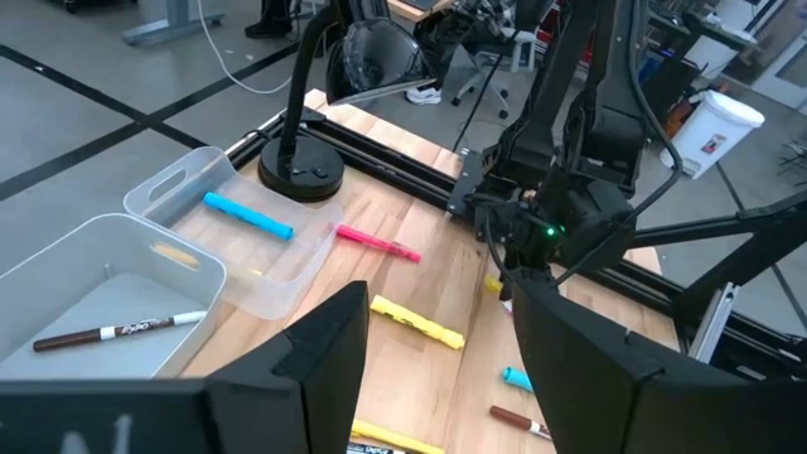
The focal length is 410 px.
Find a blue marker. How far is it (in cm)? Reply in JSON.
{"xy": [217, 202], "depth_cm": 51.4}
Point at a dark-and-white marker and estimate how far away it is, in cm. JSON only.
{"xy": [98, 334], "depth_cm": 37.1}
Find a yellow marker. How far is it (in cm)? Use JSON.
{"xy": [382, 304], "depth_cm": 49.2}
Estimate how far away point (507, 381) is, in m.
0.487
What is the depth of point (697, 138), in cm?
334.8
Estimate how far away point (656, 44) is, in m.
3.429
